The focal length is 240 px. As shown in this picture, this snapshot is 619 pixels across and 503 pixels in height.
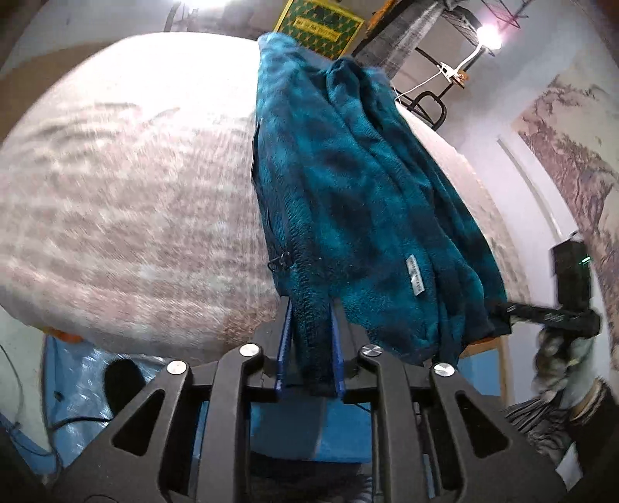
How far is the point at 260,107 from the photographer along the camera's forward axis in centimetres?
23.8

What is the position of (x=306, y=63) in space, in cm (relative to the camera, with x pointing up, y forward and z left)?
(31.1, 33.0, 0.5)

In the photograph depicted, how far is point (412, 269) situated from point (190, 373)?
163mm

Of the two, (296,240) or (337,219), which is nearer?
(296,240)

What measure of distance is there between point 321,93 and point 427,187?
0.20 meters

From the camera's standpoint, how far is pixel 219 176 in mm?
195

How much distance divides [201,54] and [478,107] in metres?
1.71

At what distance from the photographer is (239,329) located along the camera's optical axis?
143mm

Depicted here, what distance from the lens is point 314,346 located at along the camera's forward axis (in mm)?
116

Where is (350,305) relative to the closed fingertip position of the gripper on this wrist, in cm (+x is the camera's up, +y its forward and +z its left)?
(-0.6, 1.7, -2.6)

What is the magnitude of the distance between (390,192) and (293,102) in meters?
0.16

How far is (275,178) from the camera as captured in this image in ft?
0.55

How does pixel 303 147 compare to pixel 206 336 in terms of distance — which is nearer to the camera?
pixel 206 336

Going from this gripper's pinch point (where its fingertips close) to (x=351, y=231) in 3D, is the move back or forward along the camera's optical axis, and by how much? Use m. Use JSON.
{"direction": "forward", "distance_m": 0.049}

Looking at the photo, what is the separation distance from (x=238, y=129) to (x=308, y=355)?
23.5 cm

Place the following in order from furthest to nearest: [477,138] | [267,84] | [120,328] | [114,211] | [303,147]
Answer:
[477,138] > [267,84] > [303,147] > [114,211] > [120,328]

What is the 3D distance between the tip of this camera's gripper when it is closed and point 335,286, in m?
0.03

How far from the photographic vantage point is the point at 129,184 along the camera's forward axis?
0.15m

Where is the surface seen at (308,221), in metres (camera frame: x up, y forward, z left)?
(0.013, 0.153, 0.000)

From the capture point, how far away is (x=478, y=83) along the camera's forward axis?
1100mm

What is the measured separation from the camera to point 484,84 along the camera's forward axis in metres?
1.06

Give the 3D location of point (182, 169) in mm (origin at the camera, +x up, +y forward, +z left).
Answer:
(64, 183, 113)

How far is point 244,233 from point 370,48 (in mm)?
1044

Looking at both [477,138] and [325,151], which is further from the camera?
[477,138]

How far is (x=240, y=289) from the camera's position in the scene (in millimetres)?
157

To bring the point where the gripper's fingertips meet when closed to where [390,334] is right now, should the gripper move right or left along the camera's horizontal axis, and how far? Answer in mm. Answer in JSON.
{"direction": "right", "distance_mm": 55}

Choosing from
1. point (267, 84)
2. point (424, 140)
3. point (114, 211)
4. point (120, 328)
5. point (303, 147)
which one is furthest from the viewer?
point (424, 140)
